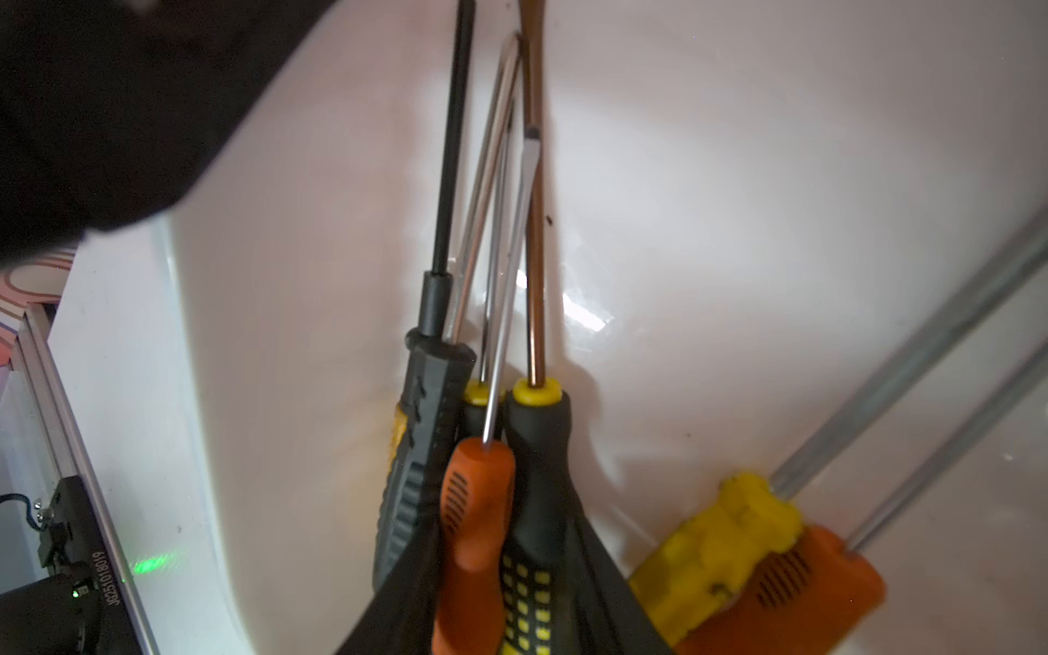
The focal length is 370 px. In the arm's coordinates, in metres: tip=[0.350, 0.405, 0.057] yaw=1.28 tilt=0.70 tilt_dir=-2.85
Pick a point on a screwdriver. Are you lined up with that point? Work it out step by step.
Screwdriver: pixel (696, 571)
Going straight down, the gripper lands at: (512, 536)
Error right in the picture ≈ 0.043 m
Error up in the picture ≈ -0.007 m
Picture right, in the arm's axes = (cos(yaw), sin(yaw)) = (cos(1.28), sin(1.28)) = (0.287, 0.958)
Picture up, in the arm's axes = (-sin(yaw), cos(yaw)) = (-0.958, 0.287)
Move = error right × picture right + error up × picture up = 0.043 × (0.287, 0.958) + (-0.007) × (-0.958, 0.287) = (0.019, 0.039) m
Target = tip + move = (0.350, 0.405) + (0.019, 0.039) = (0.369, 0.444) m
Distance to move = √(0.019² + 0.039²) = 0.043 m
Lined up (within 0.02 m)? 0.043 ≥ 0.02, so no
